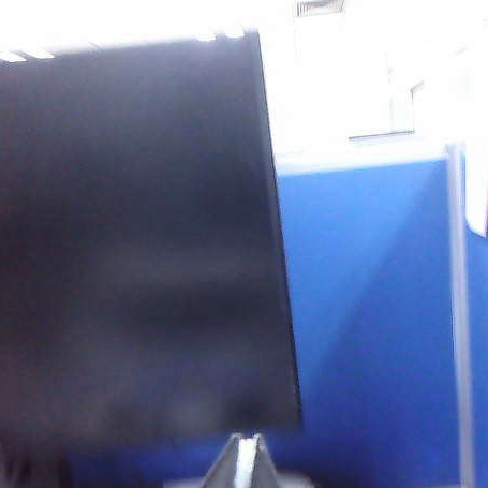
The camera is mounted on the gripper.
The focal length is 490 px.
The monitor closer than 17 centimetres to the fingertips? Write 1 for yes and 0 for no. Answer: 0
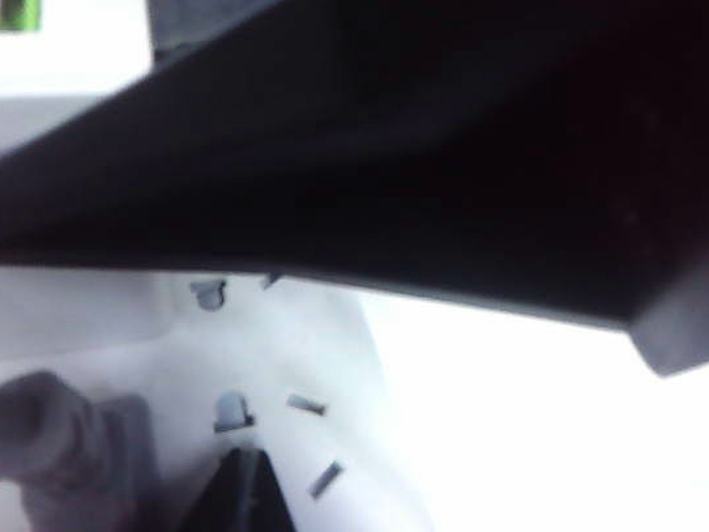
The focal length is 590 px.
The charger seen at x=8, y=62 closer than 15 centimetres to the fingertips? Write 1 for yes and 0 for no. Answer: 1
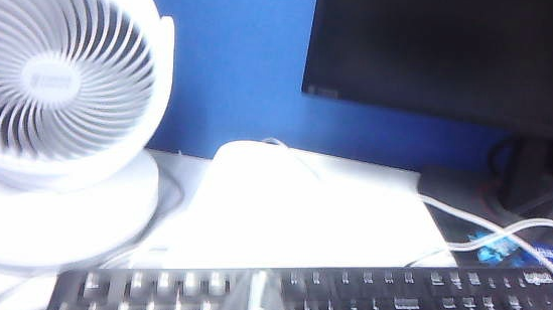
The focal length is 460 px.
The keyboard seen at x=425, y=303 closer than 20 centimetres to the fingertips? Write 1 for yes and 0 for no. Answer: 0
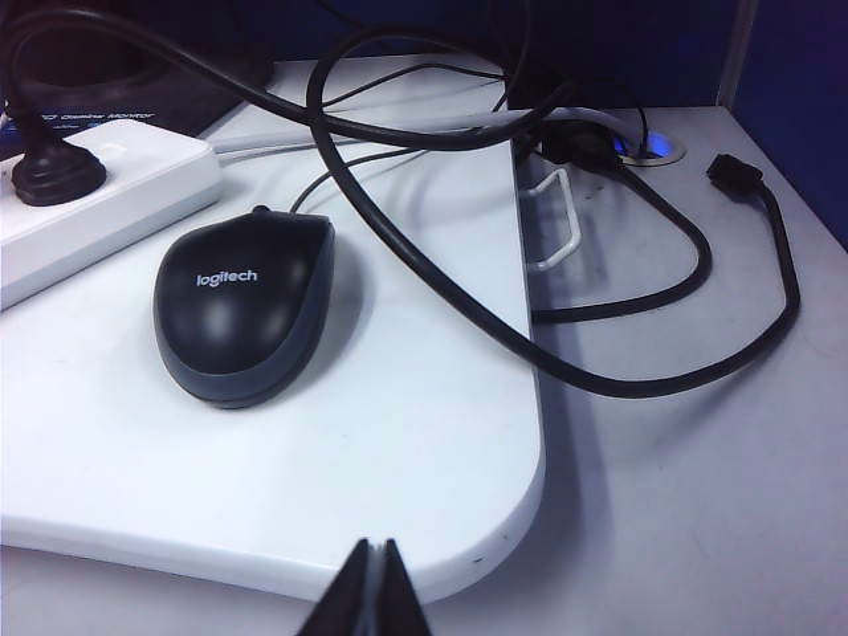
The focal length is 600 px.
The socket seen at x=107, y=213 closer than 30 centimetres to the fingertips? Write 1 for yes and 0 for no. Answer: 1
